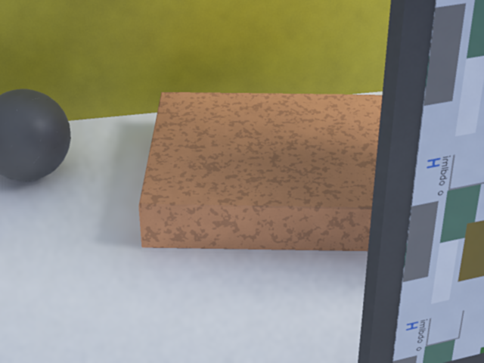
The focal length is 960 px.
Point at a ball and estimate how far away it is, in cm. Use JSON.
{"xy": [31, 134], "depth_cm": 56.8}
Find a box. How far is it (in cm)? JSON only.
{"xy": [261, 172], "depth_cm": 55.7}
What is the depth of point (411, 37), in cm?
25.8
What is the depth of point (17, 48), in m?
0.629
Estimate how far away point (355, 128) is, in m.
0.597
